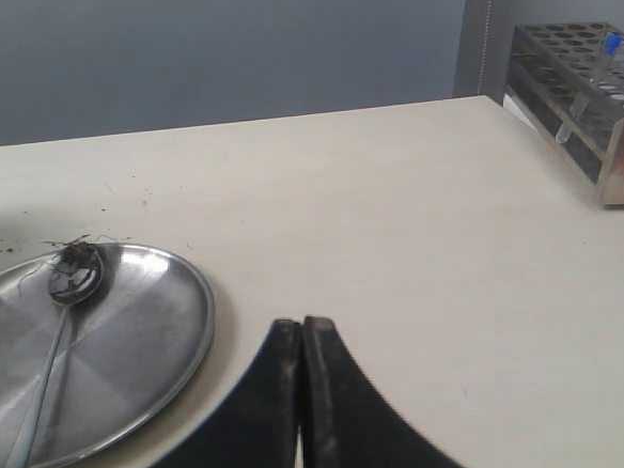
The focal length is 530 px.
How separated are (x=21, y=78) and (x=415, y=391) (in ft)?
2.705

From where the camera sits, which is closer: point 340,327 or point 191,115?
point 340,327

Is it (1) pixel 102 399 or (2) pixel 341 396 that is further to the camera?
(1) pixel 102 399

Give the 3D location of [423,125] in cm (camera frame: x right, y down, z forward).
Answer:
(13.8, -13.4, 65.0)

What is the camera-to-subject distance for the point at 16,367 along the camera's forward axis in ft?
1.166

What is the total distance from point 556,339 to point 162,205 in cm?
36.3

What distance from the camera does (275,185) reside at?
54.5 cm

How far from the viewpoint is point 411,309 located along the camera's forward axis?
39.3 cm

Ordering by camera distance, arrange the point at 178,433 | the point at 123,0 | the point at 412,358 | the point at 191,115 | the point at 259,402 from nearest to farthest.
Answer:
the point at 259,402 < the point at 178,433 < the point at 412,358 < the point at 123,0 < the point at 191,115

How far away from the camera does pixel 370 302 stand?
400mm

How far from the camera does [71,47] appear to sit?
845 mm

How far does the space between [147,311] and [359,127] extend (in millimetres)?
368

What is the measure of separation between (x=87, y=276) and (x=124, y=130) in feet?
1.972

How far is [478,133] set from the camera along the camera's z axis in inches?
24.63

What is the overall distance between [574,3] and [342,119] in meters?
0.419

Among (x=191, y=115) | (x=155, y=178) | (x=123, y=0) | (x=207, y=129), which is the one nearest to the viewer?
(x=155, y=178)

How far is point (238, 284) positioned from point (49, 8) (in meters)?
0.652

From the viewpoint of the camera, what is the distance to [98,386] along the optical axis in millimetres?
341

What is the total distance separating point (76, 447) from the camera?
0.301 metres

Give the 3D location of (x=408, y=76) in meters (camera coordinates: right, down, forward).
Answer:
(0.185, -0.303, 1.007)

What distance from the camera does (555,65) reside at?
1.850 feet

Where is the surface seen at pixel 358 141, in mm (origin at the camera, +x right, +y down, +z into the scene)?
(55, -109, 620)
